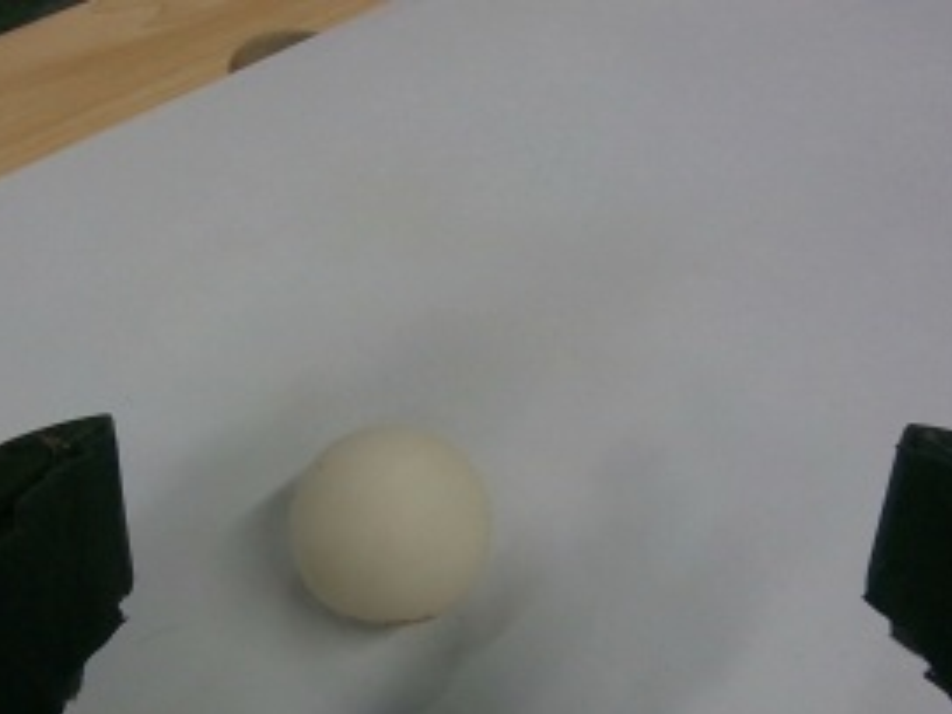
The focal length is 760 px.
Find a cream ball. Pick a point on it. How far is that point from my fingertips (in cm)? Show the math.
Where the fingertips would meet: at (491, 472), depth ≈ 11.4 cm
Cream ball: at (390, 526), depth ≈ 13.8 cm
Ahead = object depth − fingertip depth = 13.8 − 11.4 = 2.4 cm
Right of the fingertips ≈ -1.6 cm
Down from the fingertips ≈ 1.2 cm
Straight-line distance = √(ahead² + right² + down²) = √(2.4² + (-1.6)² + 1.2²) = 3.1 cm
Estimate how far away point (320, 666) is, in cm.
15.7
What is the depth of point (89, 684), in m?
0.152
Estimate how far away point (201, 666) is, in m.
0.155
